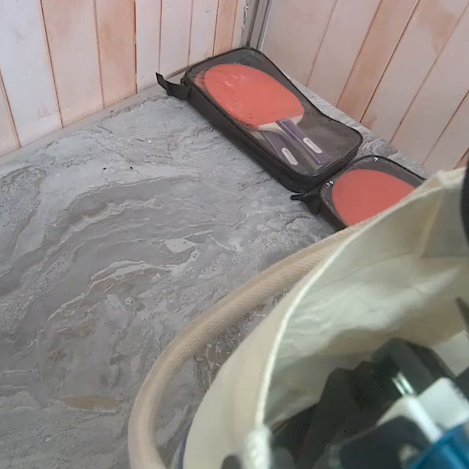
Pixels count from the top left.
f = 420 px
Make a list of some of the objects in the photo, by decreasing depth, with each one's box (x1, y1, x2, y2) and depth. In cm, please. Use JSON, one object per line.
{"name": "red table tennis paddle", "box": [197, 63, 324, 169], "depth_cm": 63.5}
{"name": "red table tennis paddle", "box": [331, 168, 416, 226], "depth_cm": 58.4}

